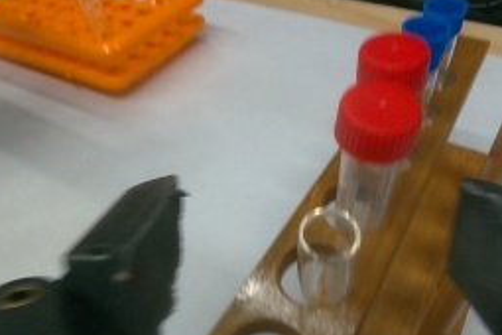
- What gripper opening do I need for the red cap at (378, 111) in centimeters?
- 1.9 cm.
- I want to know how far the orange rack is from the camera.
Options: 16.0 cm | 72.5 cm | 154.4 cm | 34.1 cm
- 34.1 cm
